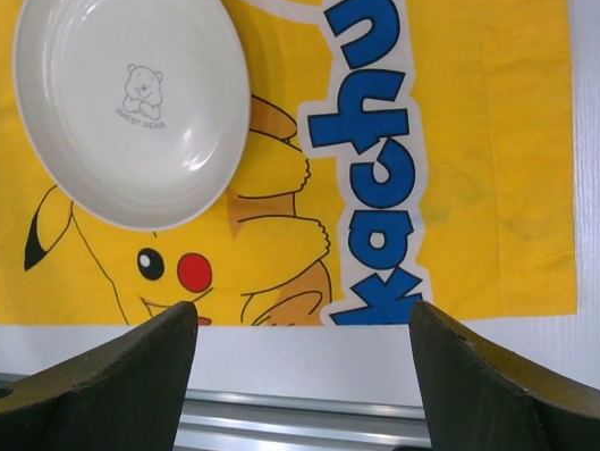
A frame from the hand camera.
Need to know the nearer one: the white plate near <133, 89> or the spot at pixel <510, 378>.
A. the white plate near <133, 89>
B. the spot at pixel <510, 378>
B.

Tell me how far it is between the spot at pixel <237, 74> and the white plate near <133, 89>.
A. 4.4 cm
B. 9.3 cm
B.

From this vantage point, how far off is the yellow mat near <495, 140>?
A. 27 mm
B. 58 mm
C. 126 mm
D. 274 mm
D.

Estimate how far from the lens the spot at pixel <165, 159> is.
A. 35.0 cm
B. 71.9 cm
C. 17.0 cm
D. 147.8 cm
A.

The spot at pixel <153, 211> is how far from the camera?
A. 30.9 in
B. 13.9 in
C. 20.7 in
B.

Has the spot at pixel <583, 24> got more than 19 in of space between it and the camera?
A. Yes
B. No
B.

